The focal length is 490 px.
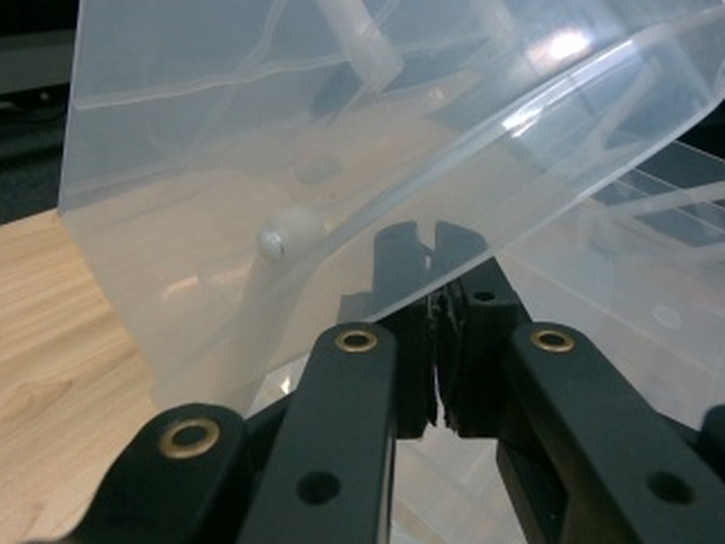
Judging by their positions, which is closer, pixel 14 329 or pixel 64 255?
pixel 14 329

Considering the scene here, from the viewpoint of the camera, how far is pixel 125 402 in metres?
0.31

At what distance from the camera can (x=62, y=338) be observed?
33.9 centimetres

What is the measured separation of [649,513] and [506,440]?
37 millimetres

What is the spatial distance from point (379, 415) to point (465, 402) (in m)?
0.03

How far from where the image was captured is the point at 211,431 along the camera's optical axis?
63 millimetres

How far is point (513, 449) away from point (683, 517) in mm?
36

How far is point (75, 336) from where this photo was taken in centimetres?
34.1

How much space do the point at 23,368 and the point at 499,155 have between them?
0.34 metres

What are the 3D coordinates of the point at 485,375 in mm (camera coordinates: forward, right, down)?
(86, 22, 18)

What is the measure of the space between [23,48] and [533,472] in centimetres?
185.1

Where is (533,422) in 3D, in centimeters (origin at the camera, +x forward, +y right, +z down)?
(6.8, 2.4, 2.1)

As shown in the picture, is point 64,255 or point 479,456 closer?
point 479,456

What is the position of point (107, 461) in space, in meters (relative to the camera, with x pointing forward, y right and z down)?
(0.280, -0.142, 0.106)

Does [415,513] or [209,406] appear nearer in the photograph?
[209,406]

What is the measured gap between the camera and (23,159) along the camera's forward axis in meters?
1.64

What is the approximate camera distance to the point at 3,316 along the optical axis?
13.66 inches

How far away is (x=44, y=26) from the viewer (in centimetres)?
171.8

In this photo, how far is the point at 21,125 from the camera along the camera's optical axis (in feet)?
5.86

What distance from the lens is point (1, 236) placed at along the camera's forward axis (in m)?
0.41

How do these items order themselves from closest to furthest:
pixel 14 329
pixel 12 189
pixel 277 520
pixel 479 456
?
pixel 277 520 → pixel 479 456 → pixel 14 329 → pixel 12 189

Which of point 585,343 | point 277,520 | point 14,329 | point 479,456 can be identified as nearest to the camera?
point 277,520
